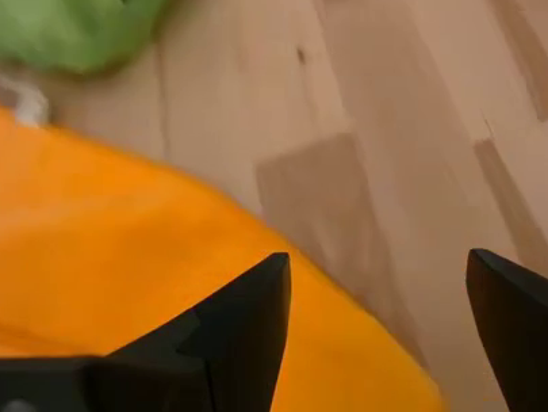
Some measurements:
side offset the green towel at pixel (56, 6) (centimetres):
left by 16
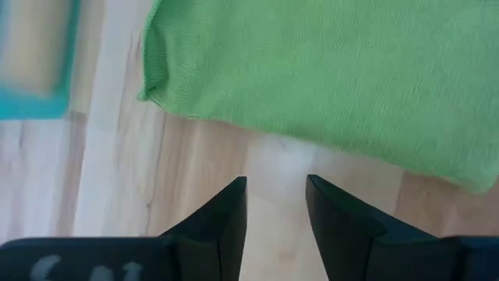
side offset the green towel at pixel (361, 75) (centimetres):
right by 5
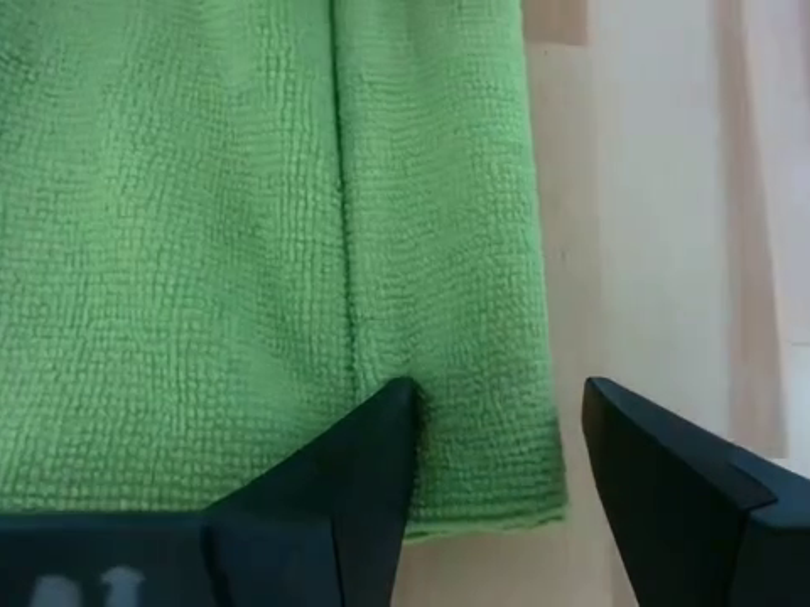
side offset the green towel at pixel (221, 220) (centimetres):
left by 6
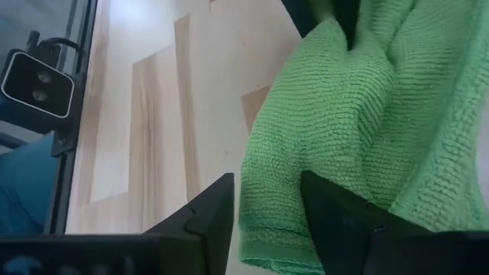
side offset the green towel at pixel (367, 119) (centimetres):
right by 4
